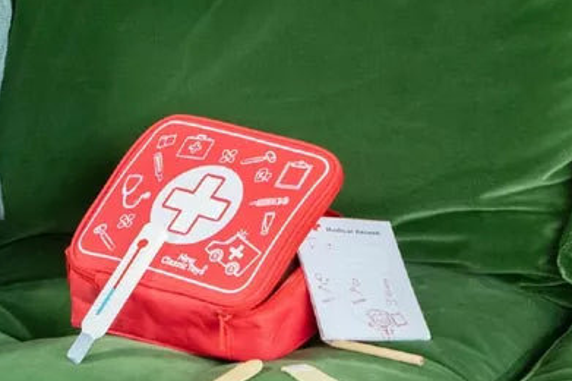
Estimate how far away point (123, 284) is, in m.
2.882
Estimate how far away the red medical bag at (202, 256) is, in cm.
290.6
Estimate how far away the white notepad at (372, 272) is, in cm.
288.0
